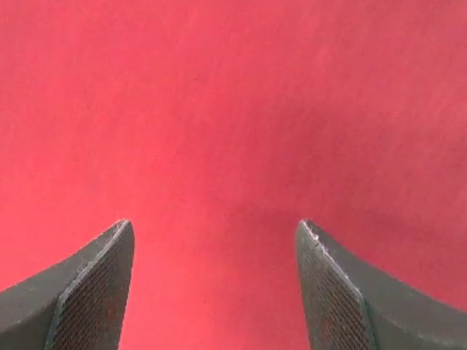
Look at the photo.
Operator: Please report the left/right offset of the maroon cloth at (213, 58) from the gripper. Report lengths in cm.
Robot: 0.2 centimetres left
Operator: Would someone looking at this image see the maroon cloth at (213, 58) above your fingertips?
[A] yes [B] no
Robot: A
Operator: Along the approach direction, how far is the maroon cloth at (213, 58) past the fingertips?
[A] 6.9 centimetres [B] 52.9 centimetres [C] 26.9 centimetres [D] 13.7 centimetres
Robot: D
